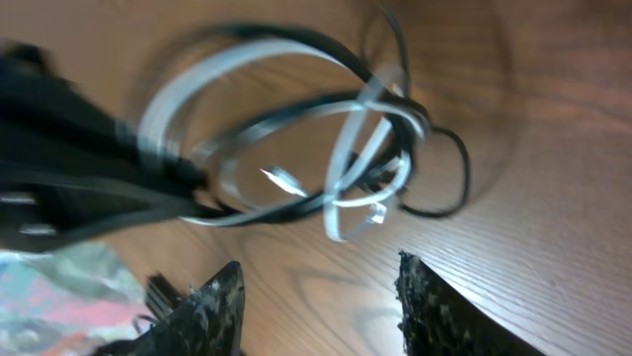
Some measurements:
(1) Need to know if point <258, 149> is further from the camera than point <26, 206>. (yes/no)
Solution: Yes.
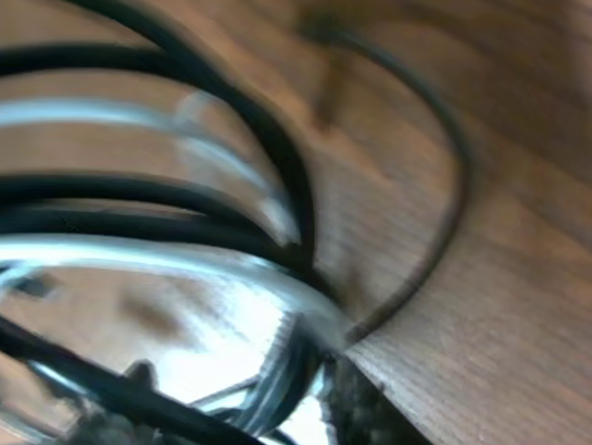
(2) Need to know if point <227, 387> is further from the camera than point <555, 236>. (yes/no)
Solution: Yes.
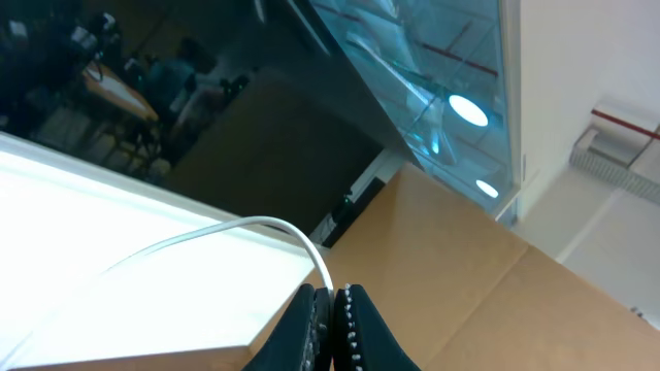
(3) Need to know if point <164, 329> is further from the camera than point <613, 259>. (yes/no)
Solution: No.
